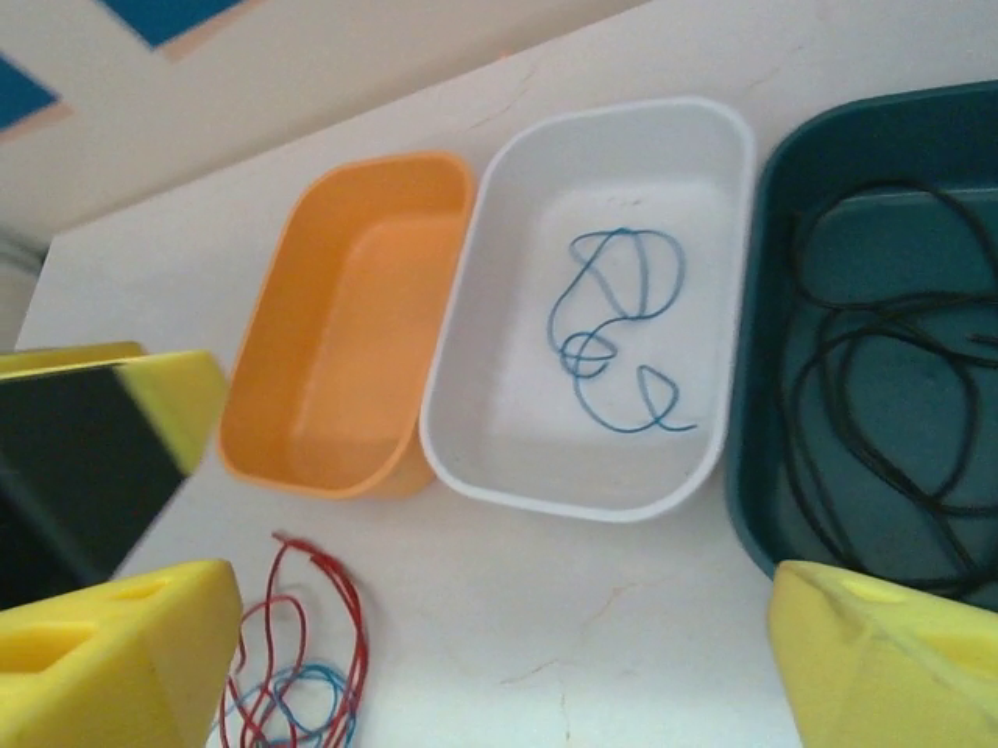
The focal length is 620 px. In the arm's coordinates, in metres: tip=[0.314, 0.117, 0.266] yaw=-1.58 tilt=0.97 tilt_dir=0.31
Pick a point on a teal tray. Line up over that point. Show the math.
Teal tray: pixel (881, 245)
Spot straight below the gripper: (711, 636)
Offset right in the image ~ 0.116 m
Offset up in the image ~ 0.196 m
Image right, in the arm's axes = (cos(yaw), sin(yaw)) = (cos(-1.58), sin(-1.58)) = (-0.009, -1.000)
Image up, in the arm's axes = (-sin(yaw), cos(yaw)) = (1.000, -0.009)
Move = offset right * image right + offset up * image up = 0.116 * (-0.009, -1.000) + 0.196 * (1.000, -0.009) = (0.195, -0.118) m
Target = tip + move = (0.314, 0.117) + (0.195, -0.118) = (0.509, -0.001) m
Distance to move = sqrt(0.195**2 + (-0.118)**2) = 0.228 m
Already lined up (within 0.02 m)? 0.228 >= 0.02, so no
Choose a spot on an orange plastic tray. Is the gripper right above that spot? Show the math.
Orange plastic tray: pixel (320, 416)
Spot straight below the gripper: (711, 636)
Offset right in the image ~ -0.261 m
Offset up in the image ~ 0.154 m
Image right, in the arm's axes = (cos(yaw), sin(yaw)) = (cos(-1.58), sin(-1.58)) = (-0.009, -1.000)
Image up, in the arm's axes = (-sin(yaw), cos(yaw)) = (1.000, -0.009)
Move = offset right * image right + offset up * image up = -0.261 * (-0.009, -1.000) + 0.154 * (1.000, -0.009) = (0.156, 0.260) m
Target = tip + move = (0.314, 0.117) + (0.156, 0.260) = (0.470, 0.377) m
Distance to move = sqrt(0.156**2 + 0.260**2) = 0.303 m
Lined up (within 0.02 m)? 0.303 >= 0.02, so no
